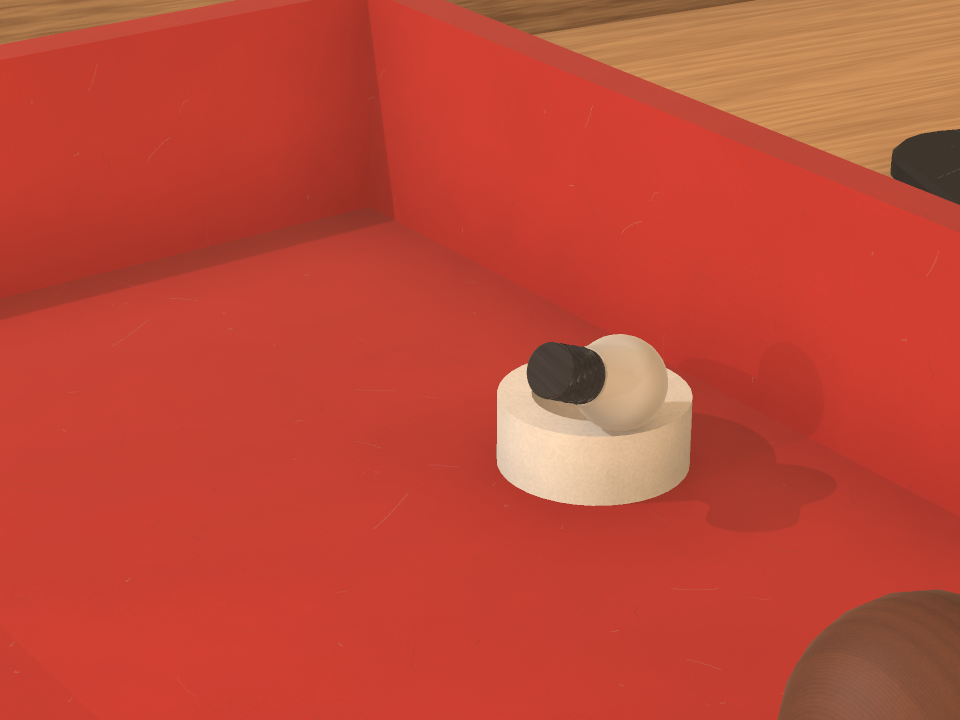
**Can you tell me whether the surface at (33, 290) or the bulb at (602, 379) is closer to the camera? Format: JSON**
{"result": "bulb at (602, 379)"}

**In this picture, how far from the camera is the surface at (810, 206) in m? Format: JSON**
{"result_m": 0.616}

**Assess if the surface at (344, 539) is at a larger distance from the camera than the surface at (945, 93). Format: JSON**
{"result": false}

**camera to the surface at (152, 559) distance pls
Measure in m. Format: JSON**
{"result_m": 0.578}

**How far do you reckon the surface at (810, 206) is from the bulb at (602, 379) in m? Format: JSON**
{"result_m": 0.078}

